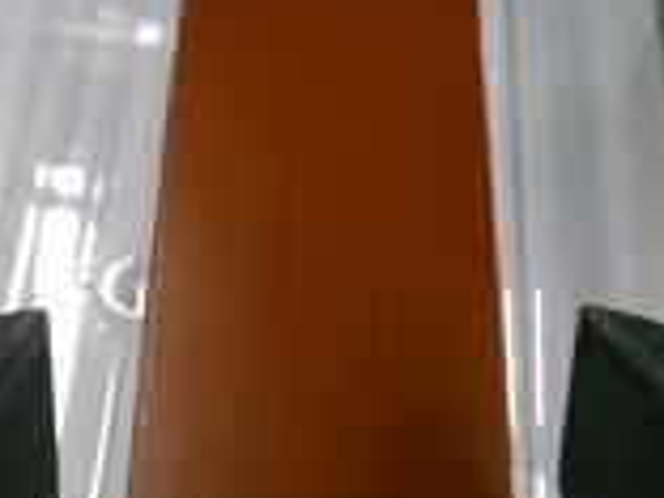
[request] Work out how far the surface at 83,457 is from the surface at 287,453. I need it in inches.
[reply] 2.8in
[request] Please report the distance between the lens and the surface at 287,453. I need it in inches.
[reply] 4.3in
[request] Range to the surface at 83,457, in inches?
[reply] 6.5in
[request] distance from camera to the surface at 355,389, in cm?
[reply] 11.5cm
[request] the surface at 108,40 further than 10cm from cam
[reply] yes
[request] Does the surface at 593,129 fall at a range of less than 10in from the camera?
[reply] yes
